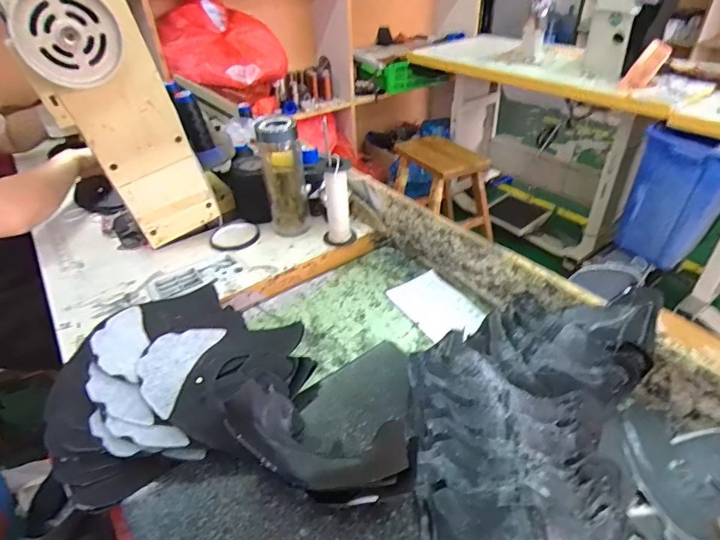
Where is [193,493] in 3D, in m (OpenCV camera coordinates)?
(-0.163, 0.220, 0.426)

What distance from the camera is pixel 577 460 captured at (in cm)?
41.8

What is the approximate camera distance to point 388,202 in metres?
0.771

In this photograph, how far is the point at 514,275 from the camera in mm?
589

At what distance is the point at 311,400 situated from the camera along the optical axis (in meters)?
0.507

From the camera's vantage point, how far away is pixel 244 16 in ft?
5.744

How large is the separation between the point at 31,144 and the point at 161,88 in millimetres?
755

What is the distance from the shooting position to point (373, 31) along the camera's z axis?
2051 millimetres

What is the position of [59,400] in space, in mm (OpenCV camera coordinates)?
(-331, 144, 477)

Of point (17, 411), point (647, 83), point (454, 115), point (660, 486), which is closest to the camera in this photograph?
point (660, 486)

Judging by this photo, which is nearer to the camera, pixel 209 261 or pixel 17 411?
pixel 209 261

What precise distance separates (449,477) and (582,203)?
94.11 inches

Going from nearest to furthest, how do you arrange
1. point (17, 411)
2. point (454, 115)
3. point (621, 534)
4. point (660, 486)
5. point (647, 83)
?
1. point (621, 534)
2. point (660, 486)
3. point (647, 83)
4. point (17, 411)
5. point (454, 115)

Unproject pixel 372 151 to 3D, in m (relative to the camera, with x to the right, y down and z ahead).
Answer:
(0.072, -0.689, 2.528)

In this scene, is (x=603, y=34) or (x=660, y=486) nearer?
(x=660, y=486)

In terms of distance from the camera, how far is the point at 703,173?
1.255 meters

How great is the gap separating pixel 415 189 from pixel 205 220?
64.73 inches

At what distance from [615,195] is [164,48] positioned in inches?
70.21

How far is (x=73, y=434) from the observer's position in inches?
18.61

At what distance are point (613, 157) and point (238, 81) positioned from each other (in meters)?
1.451

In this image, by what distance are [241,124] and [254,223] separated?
0.334 metres

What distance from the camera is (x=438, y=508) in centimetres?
39.0
